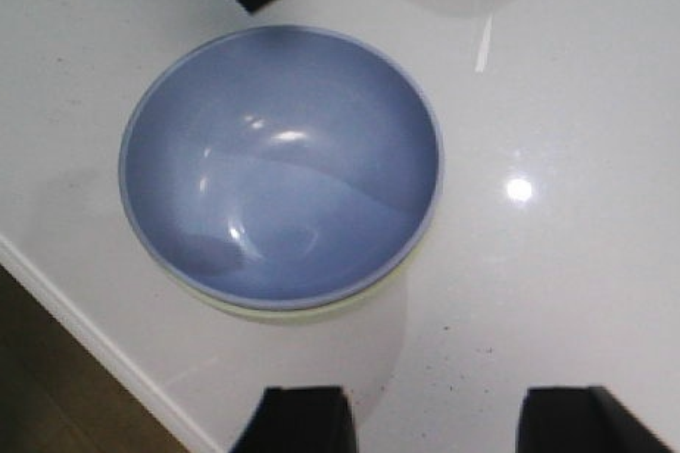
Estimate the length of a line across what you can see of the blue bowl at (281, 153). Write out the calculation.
True span ≈ 13.5 cm
Opposite edges: (119, 169), (440, 169)
Apparent span = 440 - 119 = 321 px
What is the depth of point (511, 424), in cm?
33.6
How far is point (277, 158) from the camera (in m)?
0.367
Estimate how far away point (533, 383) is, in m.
0.345
